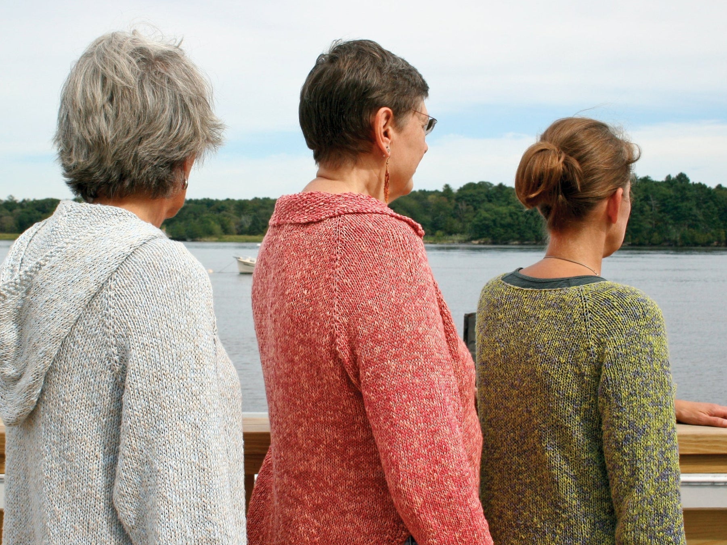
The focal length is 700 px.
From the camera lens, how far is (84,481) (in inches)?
47.8

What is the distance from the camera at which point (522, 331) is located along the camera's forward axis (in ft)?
5.32

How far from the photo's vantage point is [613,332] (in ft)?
4.82

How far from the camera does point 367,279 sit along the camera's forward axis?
1270mm

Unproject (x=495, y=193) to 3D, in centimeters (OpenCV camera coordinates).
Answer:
(908, -542, 4830)

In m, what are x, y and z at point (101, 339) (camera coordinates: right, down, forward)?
(-0.45, 0.11, 1.18)

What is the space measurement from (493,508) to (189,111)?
1149mm

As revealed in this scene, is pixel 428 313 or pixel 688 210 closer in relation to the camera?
pixel 428 313

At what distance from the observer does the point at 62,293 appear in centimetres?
118

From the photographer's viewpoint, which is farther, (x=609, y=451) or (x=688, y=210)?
(x=688, y=210)

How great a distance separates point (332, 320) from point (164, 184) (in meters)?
0.42

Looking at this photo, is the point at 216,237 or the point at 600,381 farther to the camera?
the point at 216,237

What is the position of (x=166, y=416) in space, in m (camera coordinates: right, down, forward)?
(-0.33, 0.24, 1.17)

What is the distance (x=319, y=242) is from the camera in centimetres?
134

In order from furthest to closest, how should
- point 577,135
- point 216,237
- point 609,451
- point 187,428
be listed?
point 216,237 → point 577,135 → point 609,451 → point 187,428

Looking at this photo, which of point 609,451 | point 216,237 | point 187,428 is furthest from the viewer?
point 216,237

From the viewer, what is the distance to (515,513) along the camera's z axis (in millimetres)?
1625

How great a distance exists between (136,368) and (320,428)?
14.8 inches

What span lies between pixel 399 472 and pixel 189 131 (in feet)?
2.48

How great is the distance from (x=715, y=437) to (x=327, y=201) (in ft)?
3.90

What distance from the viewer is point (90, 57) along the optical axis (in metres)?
1.34

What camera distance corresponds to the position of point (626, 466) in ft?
4.71

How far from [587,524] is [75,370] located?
3.62 ft
